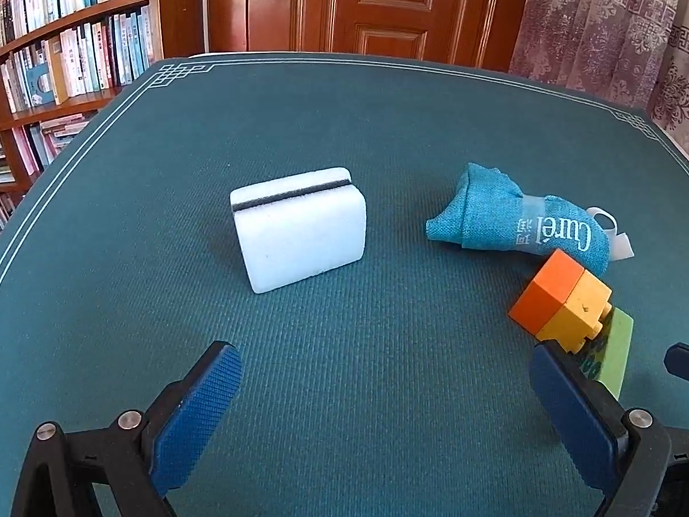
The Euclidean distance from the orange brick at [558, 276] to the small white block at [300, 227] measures 0.122 meters.
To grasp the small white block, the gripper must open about 0.058 meters.
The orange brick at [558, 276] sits 0.155 meters from the camera.
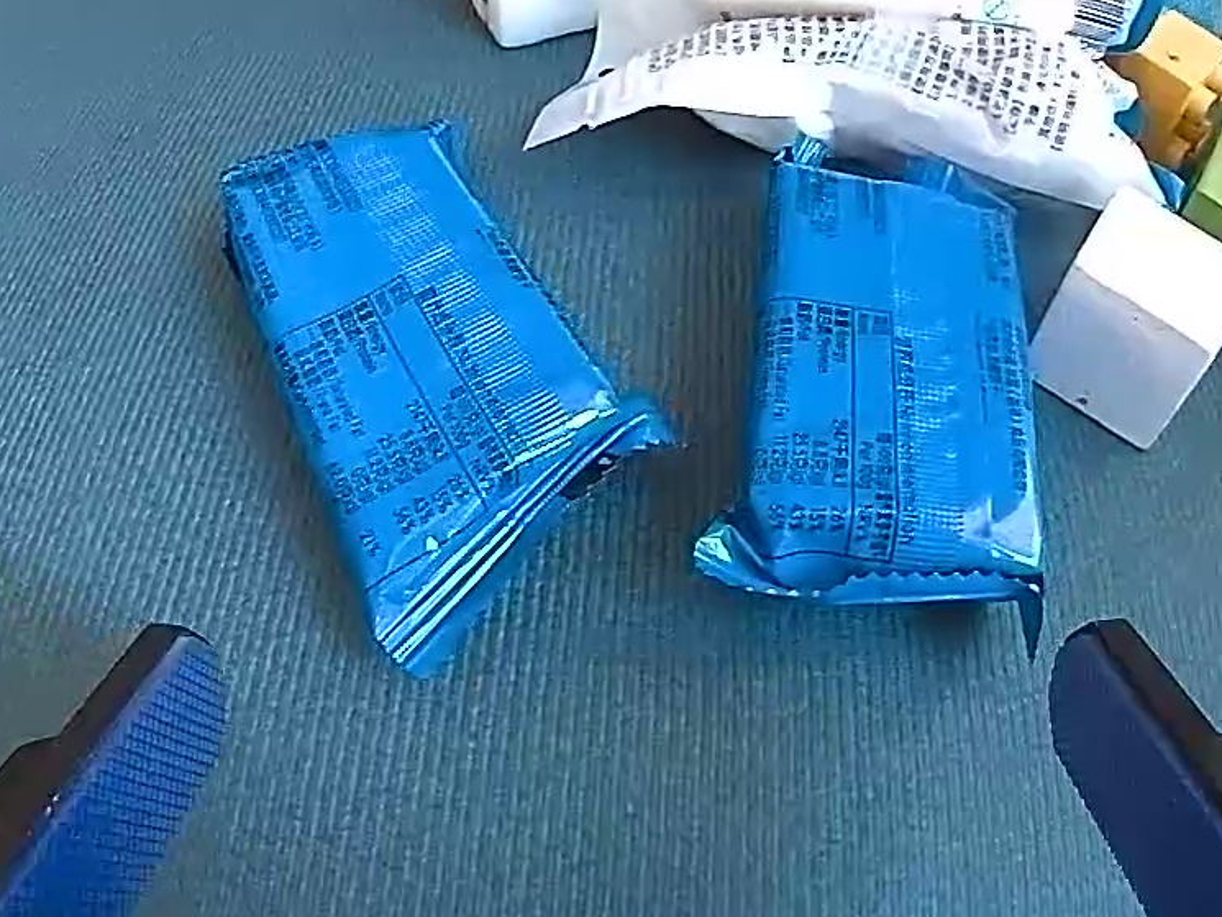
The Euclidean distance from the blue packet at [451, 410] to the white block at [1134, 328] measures 0.112 meters.
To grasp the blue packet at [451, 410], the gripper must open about 0.043 meters.
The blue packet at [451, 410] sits 0.141 meters from the camera.
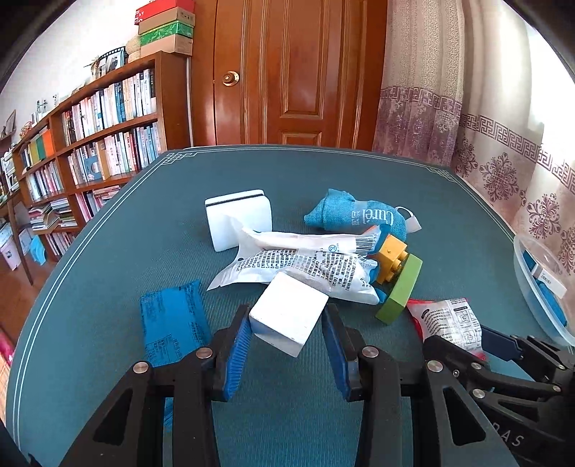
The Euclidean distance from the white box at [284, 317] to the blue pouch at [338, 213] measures 0.138 meters.
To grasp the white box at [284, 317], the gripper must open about 0.029 meters.
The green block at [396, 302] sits 0.140 meters from the camera.
